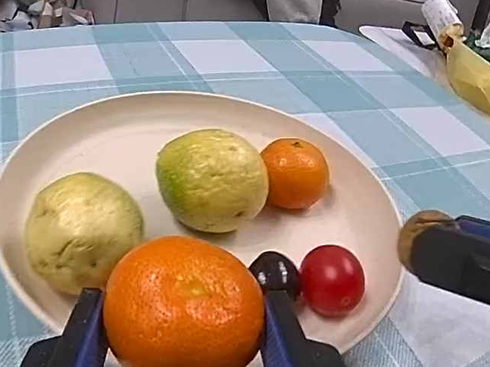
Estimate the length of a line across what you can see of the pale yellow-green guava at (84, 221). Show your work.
Actual size ≈ 4.7 cm
Edges: (38, 276), (117, 184)
Apparent size = sqrt((117 - 38)^2 + (276 - 184)^2) = 121 px
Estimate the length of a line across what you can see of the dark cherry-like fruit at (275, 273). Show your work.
Actual size ≈ 2.4 cm
Edges: (263, 253), (293, 303)
Apparent size = sqrt((293 - 263)^2 + (303 - 253)^2) = 58 px
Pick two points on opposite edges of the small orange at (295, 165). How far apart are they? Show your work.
Actual size ≈ 3.9 cm
Edges: (292, 138), (301, 212)
Apparent size = sqrt((301 - 292)^2 + (212 - 138)^2) = 75 px
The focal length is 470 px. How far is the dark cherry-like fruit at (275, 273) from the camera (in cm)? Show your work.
Depth = focal length * actual size / apparent size = 470 * 2.4 / 58 = 19.4 cm
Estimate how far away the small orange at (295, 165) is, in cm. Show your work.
Depth = focal length * actual size / apparent size = 470 * 3.9 / 75 = 24.4 cm
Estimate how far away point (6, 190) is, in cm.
20.6
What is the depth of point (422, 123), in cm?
36.3
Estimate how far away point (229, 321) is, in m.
0.10
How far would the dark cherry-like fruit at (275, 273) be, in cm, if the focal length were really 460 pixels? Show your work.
Depth = focal length * actual size / apparent size = 460 * 2.4 / 58 = 19.0 cm
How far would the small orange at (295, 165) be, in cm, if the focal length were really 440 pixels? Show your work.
Depth = focal length * actual size / apparent size = 440 * 3.9 / 75 = 22.9 cm
